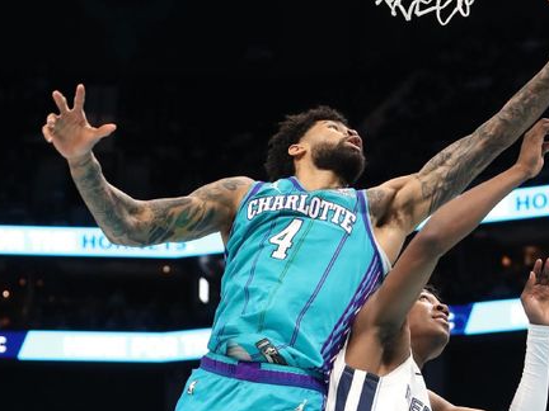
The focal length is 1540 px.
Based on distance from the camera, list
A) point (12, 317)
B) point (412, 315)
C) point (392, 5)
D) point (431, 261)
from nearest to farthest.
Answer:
point (431, 261) → point (412, 315) → point (392, 5) → point (12, 317)

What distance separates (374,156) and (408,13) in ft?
70.8

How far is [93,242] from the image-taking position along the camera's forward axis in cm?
2839

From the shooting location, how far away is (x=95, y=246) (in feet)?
93.0

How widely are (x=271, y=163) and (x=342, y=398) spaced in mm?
1008

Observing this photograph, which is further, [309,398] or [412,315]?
[412,315]

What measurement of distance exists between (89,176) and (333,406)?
998 millimetres

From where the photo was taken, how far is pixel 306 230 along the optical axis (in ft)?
15.2

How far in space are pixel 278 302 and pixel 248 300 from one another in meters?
0.11

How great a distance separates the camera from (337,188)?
193 inches

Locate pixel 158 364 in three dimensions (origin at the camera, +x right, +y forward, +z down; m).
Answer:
(-2.16, 28.75, 2.97)

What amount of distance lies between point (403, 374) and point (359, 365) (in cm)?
16

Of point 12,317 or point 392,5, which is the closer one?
point 392,5

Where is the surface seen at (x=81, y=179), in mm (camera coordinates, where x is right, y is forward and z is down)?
(-572, 4608, -77)

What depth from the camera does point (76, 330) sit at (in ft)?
93.5

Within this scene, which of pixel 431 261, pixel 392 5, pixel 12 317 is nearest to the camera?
pixel 431 261

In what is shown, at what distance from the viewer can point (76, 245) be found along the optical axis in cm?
2838

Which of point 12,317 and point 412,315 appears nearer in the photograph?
point 412,315

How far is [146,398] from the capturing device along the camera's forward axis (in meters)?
32.2

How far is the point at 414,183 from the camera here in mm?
4825

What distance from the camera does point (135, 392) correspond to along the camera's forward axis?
32249 mm

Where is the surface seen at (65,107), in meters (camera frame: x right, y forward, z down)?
(-0.60, 4.47, -0.28)

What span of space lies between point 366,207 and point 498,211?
2113 cm
